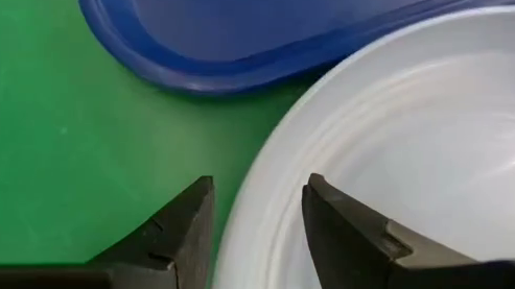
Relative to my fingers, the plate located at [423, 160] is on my right.
